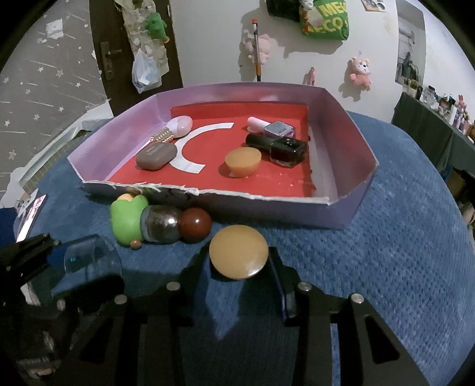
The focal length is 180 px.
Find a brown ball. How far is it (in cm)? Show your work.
Position in the image: (195, 223)
Edges: (179, 232), (210, 216)
Size in pixels = √((210 - 179)² + (232 - 216)²) = 35 px
Physical size ≈ 2.6 cm
Distance = focal length · physical size / size in pixels = 180 · 2.6 / 35 = 13.4 cm
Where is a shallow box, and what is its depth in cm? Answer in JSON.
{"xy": [342, 164], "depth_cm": 15.3}
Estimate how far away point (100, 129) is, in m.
0.197
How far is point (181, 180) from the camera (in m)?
0.193
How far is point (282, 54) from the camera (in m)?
0.937
